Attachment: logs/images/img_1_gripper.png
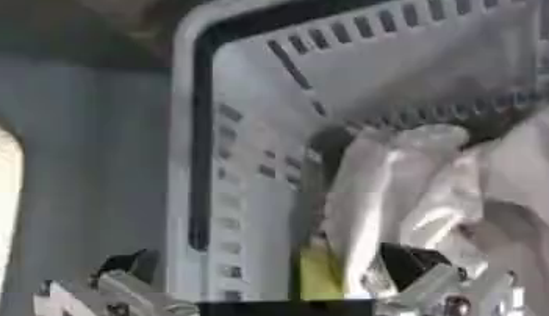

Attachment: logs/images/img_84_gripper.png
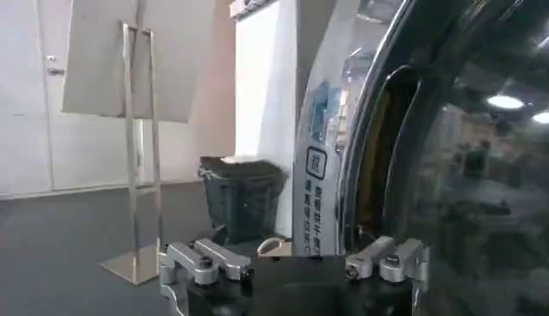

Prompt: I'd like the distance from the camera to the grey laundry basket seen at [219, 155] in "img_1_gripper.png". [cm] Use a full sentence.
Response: The grey laundry basket seen at [219, 155] in "img_1_gripper.png" sits 27.0 centimeters from the camera.

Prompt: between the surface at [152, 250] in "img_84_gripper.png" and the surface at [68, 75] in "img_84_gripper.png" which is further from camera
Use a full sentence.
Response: Depth comparison of the surface at [152, 250] in "img_84_gripper.png" and the surface at [68, 75] in "img_84_gripper.png": the farther is the surface at [152, 250] in "img_84_gripper.png".

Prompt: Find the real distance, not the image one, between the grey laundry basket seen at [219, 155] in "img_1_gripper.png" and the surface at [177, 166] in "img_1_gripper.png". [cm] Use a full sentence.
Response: Between the grey laundry basket seen at [219, 155] in "img_1_gripper.png" and the surface at [177, 166] in "img_1_gripper.png", the distance is 3.0 centimeters.

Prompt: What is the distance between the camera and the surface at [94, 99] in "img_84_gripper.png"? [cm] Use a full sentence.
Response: The z-distance from the camera to the surface at [94, 99] in "img_84_gripper.png" is 102.6 centimeters.

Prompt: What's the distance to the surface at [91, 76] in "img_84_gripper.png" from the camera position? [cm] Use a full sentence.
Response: The camera's distance to the surface at [91, 76] in "img_84_gripper.png" comes out to 100.1 centimeters.

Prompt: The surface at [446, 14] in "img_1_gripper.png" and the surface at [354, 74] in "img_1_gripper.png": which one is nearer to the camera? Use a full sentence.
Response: Weighing the surface at [446, 14] in "img_1_gripper.png" against the surface at [354, 74] in "img_1_gripper.png" for camera distance, the nearer is the surface at [446, 14] in "img_1_gripper.png".

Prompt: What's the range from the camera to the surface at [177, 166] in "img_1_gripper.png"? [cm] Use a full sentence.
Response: Looking through the camera, the surface at [177, 166] in "img_1_gripper.png" is about 24.6 centimeters away.

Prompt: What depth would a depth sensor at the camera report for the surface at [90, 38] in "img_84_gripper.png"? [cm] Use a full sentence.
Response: The camera's distance to the surface at [90, 38] in "img_84_gripper.png" comes out to 97.6 centimeters.

